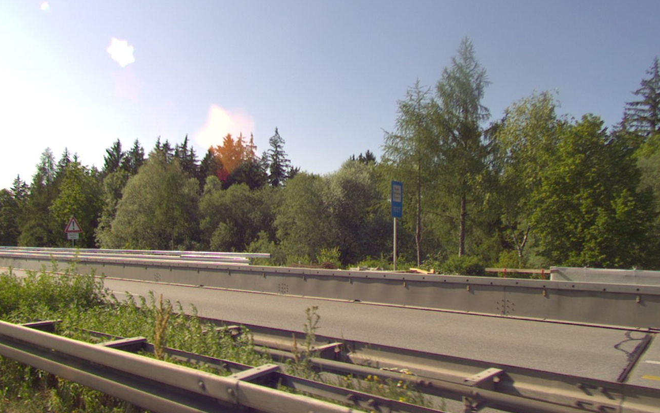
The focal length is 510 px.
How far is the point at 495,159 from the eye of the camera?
22357mm

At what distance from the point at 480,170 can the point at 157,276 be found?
605 inches

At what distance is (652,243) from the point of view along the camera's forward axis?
1753 centimetres

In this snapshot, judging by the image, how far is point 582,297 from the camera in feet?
32.2

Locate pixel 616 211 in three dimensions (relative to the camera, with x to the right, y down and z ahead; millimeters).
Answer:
(9113, 189, 17276)

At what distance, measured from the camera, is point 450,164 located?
2347 centimetres

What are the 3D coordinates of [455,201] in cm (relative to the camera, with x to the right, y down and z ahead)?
(583, -21, 2462)

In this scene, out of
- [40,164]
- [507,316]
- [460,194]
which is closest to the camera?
[507,316]

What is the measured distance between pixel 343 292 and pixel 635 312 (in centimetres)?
608

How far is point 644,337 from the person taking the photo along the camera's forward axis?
8624 millimetres

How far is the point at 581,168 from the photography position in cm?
1785

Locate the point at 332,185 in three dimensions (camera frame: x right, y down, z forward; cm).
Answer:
(7, -165, 4190)

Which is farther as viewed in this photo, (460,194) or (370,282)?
(460,194)

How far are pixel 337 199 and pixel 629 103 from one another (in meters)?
34.4

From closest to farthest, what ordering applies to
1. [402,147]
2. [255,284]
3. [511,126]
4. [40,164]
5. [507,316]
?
1. [507,316]
2. [255,284]
3. [511,126]
4. [402,147]
5. [40,164]

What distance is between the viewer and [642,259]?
1773 centimetres

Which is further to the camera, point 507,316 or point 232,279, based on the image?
point 232,279

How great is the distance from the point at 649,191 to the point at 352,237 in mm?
24875

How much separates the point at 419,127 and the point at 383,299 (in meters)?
11.2

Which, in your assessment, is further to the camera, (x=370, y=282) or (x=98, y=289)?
(x=98, y=289)

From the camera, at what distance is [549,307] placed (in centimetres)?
1015

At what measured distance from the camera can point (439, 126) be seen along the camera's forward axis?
2350 centimetres

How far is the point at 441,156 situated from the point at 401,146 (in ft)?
6.58
